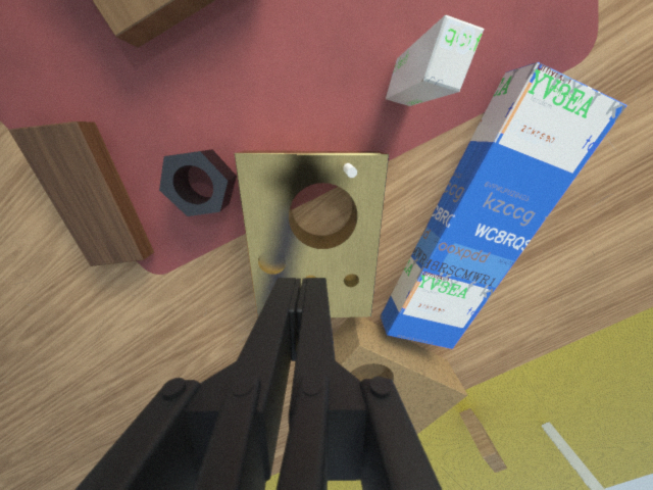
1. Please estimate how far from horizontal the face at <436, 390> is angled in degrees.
0
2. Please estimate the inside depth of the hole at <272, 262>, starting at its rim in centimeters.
0.4
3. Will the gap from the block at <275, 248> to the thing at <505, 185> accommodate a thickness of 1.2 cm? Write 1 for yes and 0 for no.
1
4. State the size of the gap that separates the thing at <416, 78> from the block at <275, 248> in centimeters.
3.1
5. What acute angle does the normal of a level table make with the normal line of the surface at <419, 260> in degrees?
90
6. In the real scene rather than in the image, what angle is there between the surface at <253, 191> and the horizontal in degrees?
0
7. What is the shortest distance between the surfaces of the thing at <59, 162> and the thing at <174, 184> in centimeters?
3.5
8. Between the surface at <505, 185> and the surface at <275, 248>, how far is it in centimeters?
15.9
